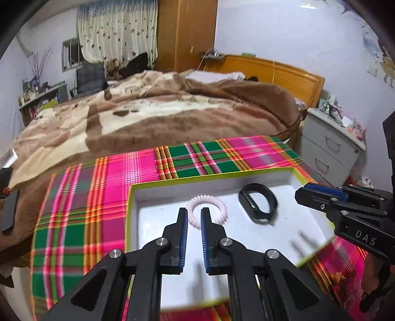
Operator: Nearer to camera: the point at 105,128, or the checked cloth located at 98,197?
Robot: checked cloth located at 98,197
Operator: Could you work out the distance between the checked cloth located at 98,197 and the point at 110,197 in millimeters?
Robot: 22
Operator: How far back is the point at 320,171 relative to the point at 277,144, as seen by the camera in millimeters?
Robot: 277
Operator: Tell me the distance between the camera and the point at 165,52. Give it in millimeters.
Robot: 1564
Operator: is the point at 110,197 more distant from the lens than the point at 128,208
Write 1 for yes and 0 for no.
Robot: 1
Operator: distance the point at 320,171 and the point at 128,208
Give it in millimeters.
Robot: 935
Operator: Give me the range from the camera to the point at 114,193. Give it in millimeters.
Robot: 213
